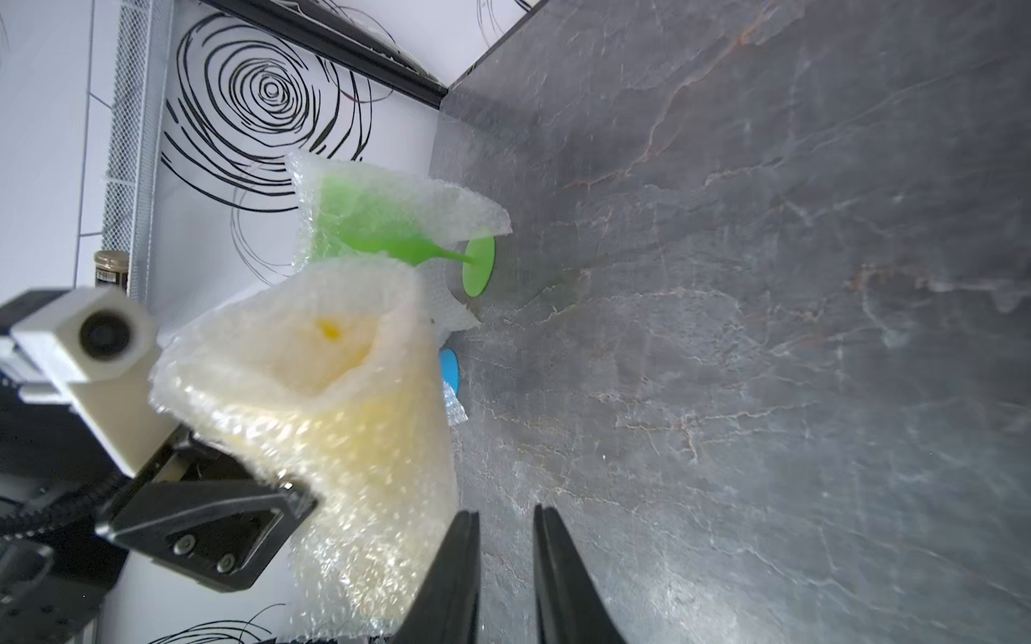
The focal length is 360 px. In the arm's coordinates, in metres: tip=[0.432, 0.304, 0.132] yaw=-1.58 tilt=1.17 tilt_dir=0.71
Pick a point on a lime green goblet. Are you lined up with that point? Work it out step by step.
Lime green goblet: pixel (391, 224)
Where the gripper would land, going straight down: (741, 495)
Offset right in the image ~ -0.201 m
Offset up in the image ~ 0.189 m
Image right, in the arm's axes = (cos(yaw), sin(yaw)) = (cos(-1.58), sin(-1.58)) = (-0.009, -1.000)
Image up, in the arm's axes = (-sin(yaw), cos(yaw)) = (1.000, -0.009)
Move = offset right * image right + offset up * image up = -0.201 * (-0.009, -1.000) + 0.189 * (1.000, -0.009) = (0.191, 0.199) m
Target = tip + move = (0.432, 0.304) + (0.191, 0.199) = (0.623, 0.503) m
Distance to move = sqrt(0.191**2 + 0.199**2) = 0.276 m
Lined up (within 0.02 m)? 0.276 >= 0.02, so no
